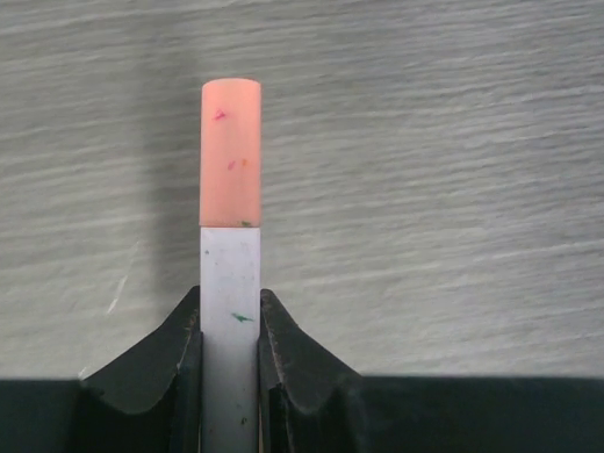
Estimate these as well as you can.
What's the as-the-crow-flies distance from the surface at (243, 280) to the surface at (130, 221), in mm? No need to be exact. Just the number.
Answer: 79
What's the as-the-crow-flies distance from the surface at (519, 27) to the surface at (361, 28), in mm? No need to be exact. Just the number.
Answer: 55
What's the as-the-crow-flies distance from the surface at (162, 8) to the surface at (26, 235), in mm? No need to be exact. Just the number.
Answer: 88
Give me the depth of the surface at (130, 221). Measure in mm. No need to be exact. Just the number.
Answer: 167
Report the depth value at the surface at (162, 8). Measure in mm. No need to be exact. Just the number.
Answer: 155
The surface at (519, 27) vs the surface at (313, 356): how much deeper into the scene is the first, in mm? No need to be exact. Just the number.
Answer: 88
